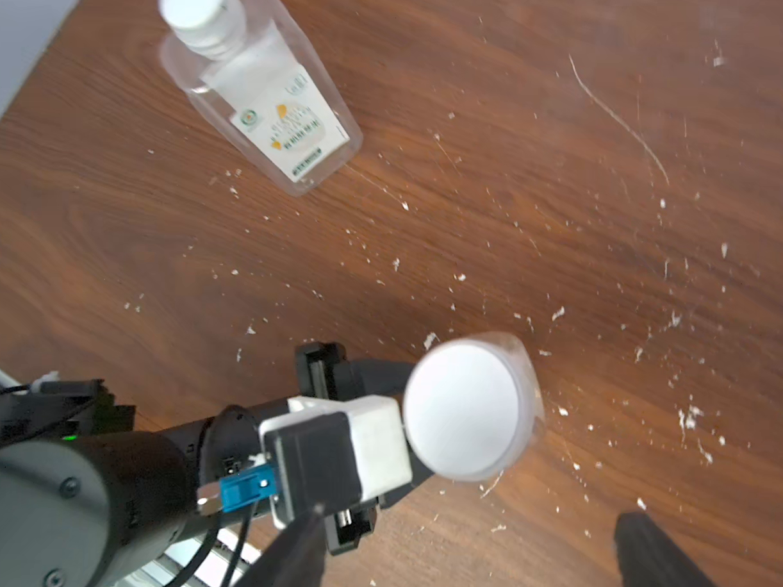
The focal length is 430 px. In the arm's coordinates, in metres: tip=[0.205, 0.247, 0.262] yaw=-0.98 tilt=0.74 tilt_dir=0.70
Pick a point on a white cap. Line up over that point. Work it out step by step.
White cap: pixel (198, 3)
Going straight down, the gripper lands at: (486, 454)
Error right in the image ≈ -0.153 m
Error up in the image ≈ 0.231 m
Image right, in the arm's axes = (cos(yaw), sin(yaw)) = (cos(-0.98), sin(-0.98)) = (0.557, -0.830)
Image up, in the arm's axes = (-sin(yaw), cos(yaw)) = (0.830, 0.557)
Move = error right * image right + error up * image up = -0.153 * (0.557, -0.830) + 0.231 * (0.830, 0.557) = (0.107, 0.256) m
Target = tip + move = (0.205, 0.247) + (0.107, 0.256) = (0.312, 0.503) m
Length of the move = sqrt(0.107^2 + 0.256^2) = 0.277 m
Lined up before the move (within 0.02 m)? 0.277 >= 0.02, so no
